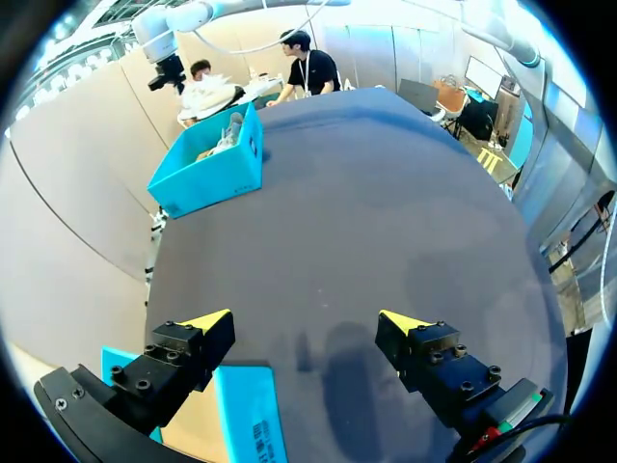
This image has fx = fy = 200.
What's the range from the camera to pixel (x=426, y=243), in inches? Answer in JSON.
Answer: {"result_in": 13.1}
Pixel (x=226, y=226) and pixel (x=308, y=144): which one is nearer to the camera? Answer in JSON.
Answer: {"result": "pixel (x=226, y=226)"}
From where this photo was taken, how far away is pixel (x=432, y=298), in inches? Answer in JSON.
Answer: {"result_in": 10.9}
